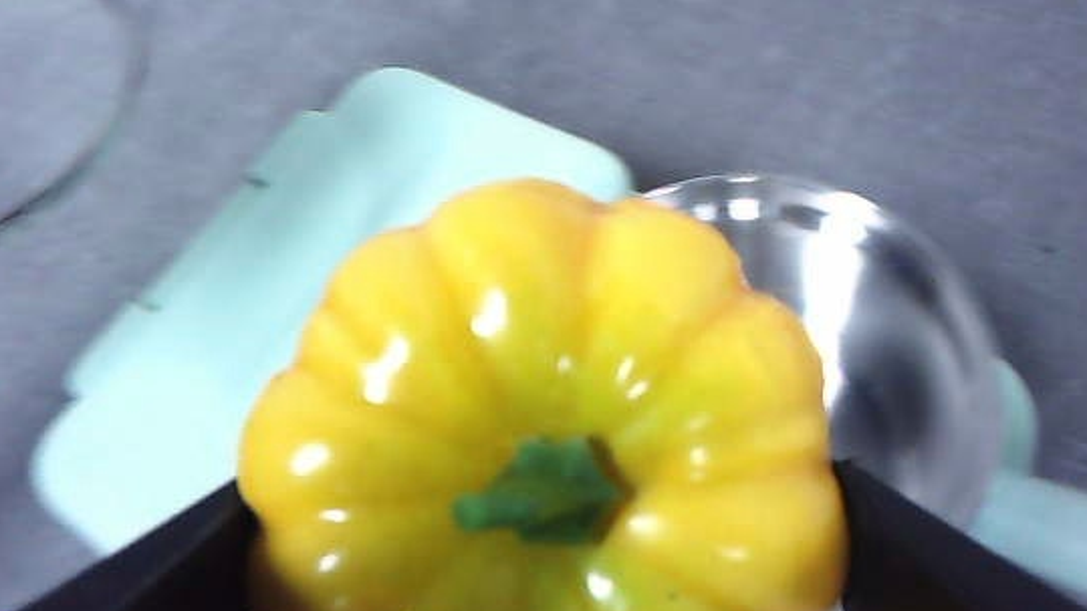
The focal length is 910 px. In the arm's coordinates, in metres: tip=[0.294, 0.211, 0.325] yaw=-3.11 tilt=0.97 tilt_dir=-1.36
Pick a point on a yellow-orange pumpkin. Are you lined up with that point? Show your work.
Yellow-orange pumpkin: at (539, 466)
Going straight down, the gripper lands at: (551, 497)
Gap right in the image: about 0.005 m
Gap up in the image: about -0.005 m (measured parallel to the ground, though from here the point appears above the landing spot)
Image right, in the arm's axes = (cos(yaw), sin(yaw)) = (cos(-3.11), sin(-3.11)) = (-1.000, -0.032)
Image up, in the arm's axes = (-sin(yaw), cos(yaw)) = (0.032, -1.000)
Move = gap right * image right + gap up * image up = 0.005 * (-1.000, -0.032) + (-0.005) * (0.032, -1.000) = (-0.005, 0.005) m
New position = tip + move = (0.294, 0.211) + (-0.005, 0.005) = (0.289, 0.216) m
Distance to move = sqrt((-0.005)^2 + 0.005^2) = 0.007 m
Lined up (within 0.02 m)? 0.007 < 0.02, so yes
